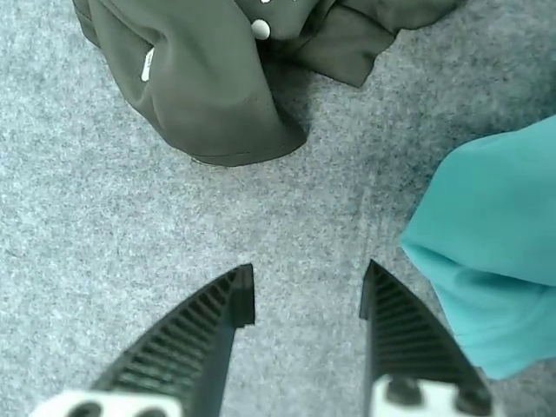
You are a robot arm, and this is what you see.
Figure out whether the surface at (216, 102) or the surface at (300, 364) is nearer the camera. surface at (216, 102)
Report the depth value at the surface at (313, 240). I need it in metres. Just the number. 0.218
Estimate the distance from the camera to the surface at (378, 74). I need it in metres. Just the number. 0.206
